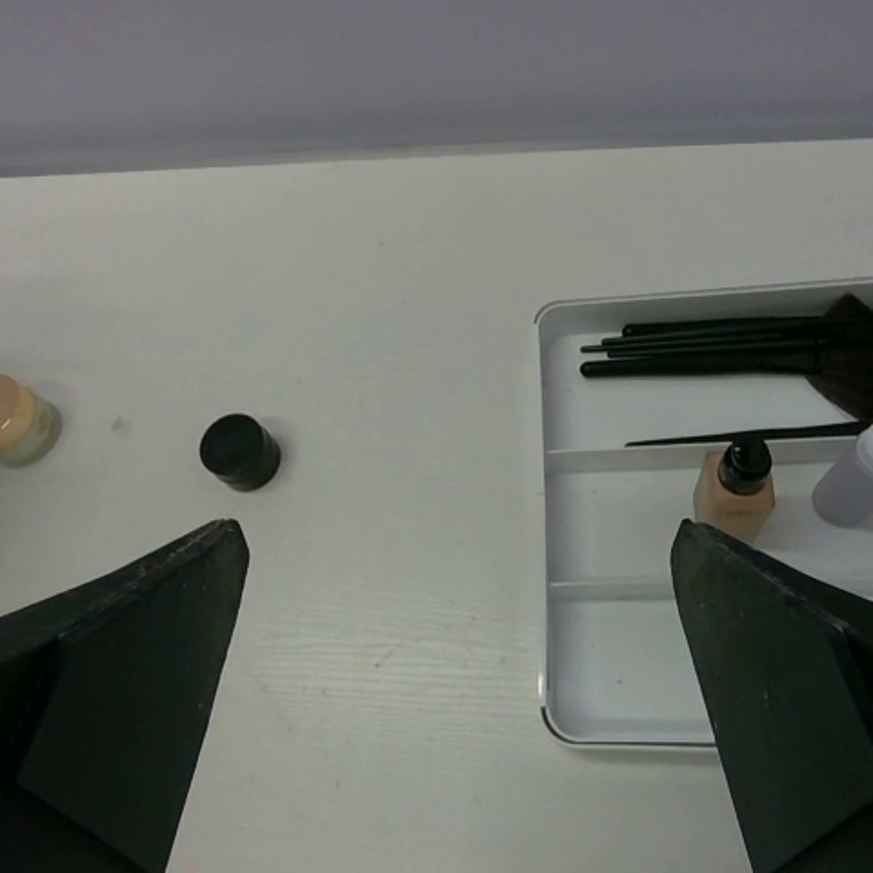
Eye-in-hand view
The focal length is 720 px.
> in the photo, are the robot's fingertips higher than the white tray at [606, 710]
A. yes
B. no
A
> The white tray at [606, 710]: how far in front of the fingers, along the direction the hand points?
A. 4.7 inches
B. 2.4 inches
B
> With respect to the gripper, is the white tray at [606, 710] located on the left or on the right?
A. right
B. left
A
